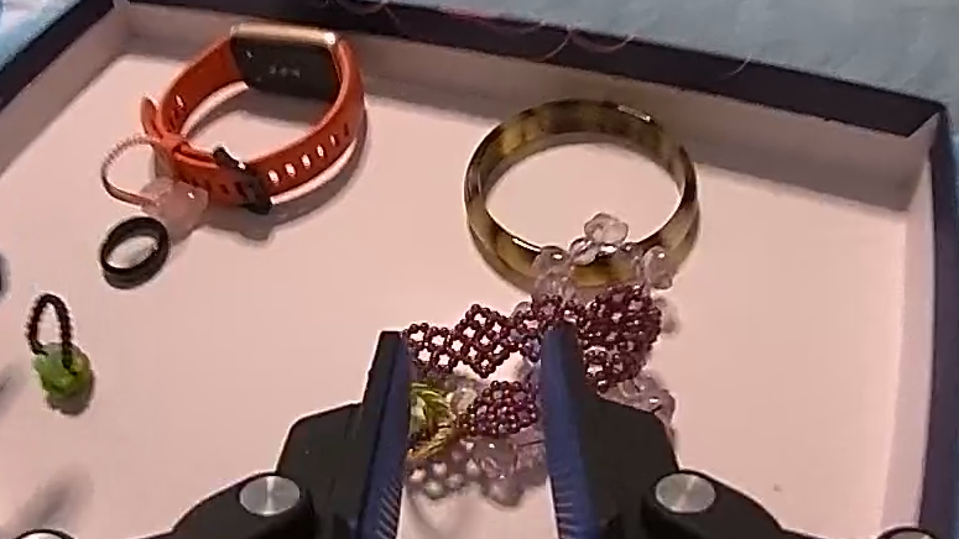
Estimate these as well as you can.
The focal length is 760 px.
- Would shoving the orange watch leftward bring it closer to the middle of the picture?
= no
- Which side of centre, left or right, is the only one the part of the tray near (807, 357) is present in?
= right
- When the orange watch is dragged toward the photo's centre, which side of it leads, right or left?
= right
